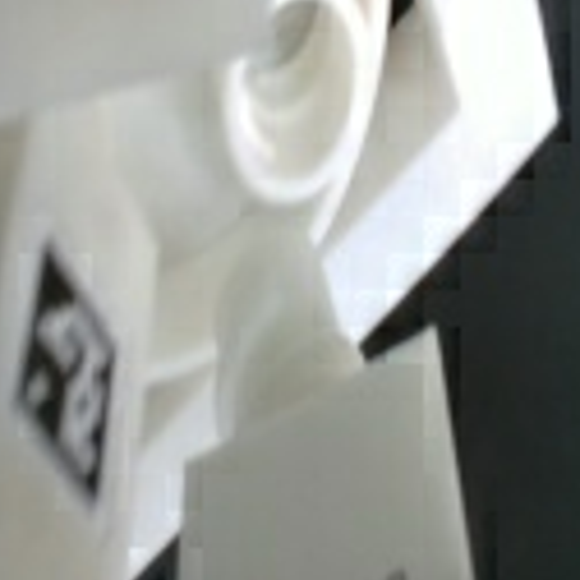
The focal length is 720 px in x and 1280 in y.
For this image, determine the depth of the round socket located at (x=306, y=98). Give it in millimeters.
Roughly 172 mm.

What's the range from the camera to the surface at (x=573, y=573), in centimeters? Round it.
30 cm, roughly.

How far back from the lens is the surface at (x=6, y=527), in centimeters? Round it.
Roughly 11 cm.

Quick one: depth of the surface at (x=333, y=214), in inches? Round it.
7 in from the camera.

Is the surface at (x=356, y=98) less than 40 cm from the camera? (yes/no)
Yes

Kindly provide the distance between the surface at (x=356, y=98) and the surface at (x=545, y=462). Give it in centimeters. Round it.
15 cm

